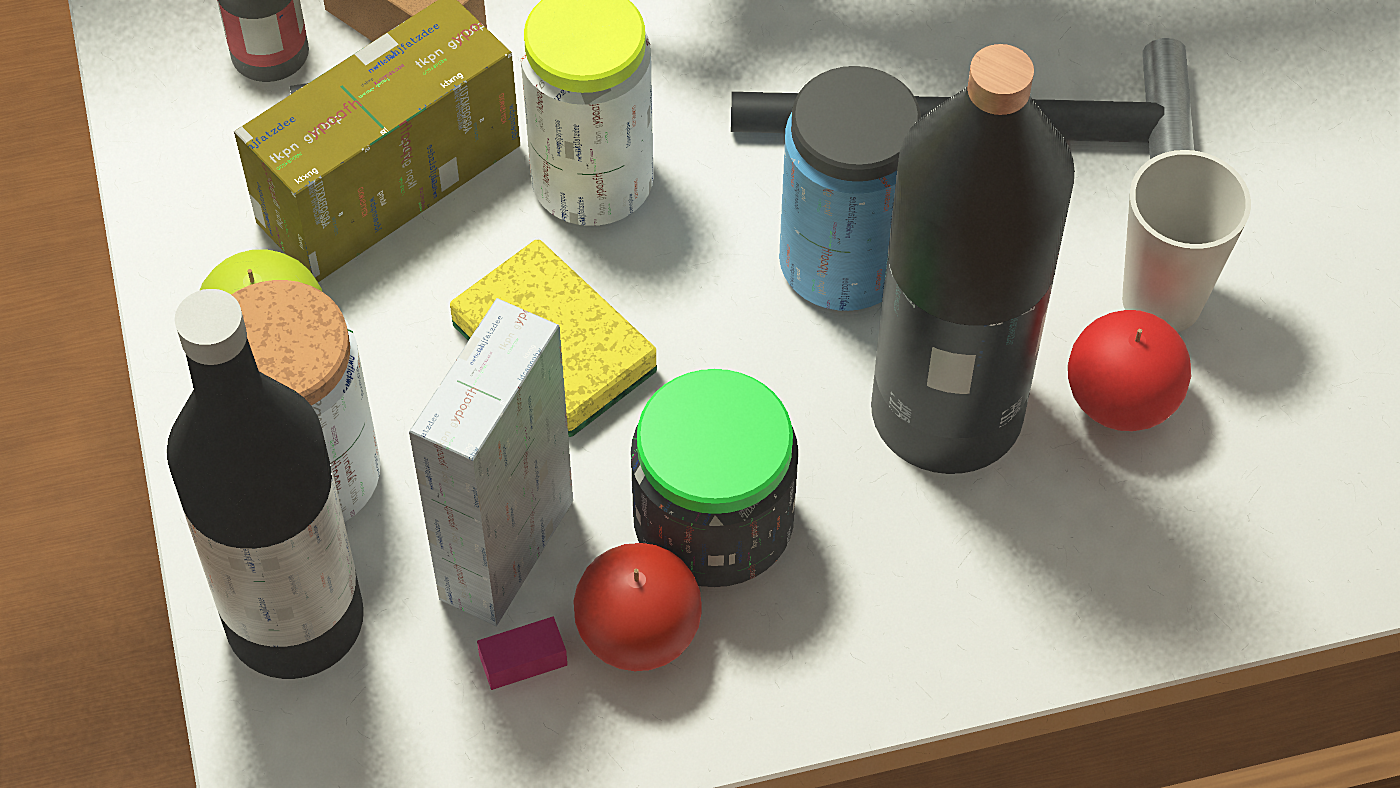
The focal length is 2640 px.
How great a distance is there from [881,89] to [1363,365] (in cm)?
33.1

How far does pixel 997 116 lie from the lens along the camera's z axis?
125.7 cm

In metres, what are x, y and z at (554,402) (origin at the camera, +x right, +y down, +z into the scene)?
(-0.076, 0.004, 1.373)

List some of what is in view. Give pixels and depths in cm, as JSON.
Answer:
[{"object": "bottle", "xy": [970, 269], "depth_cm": 131.8}]

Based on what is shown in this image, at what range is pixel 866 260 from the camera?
1.500m

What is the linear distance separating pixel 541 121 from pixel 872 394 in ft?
0.801

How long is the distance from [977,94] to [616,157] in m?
0.325

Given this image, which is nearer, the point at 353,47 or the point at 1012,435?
the point at 1012,435

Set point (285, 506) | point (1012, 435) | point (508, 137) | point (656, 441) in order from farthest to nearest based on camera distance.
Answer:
1. point (508, 137)
2. point (1012, 435)
3. point (656, 441)
4. point (285, 506)

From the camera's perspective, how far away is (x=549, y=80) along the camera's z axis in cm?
146.9

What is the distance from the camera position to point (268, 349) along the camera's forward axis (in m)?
1.367

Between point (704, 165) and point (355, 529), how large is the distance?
12.51 inches

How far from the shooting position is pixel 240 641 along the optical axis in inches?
55.21

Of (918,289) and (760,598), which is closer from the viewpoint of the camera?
(918,289)

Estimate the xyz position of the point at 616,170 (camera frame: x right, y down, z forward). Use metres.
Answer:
(-0.048, -0.130, 1.533)

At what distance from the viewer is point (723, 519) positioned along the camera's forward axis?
4.554 feet

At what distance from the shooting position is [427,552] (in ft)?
4.811

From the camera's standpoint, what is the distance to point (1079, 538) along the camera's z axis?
4.830 feet
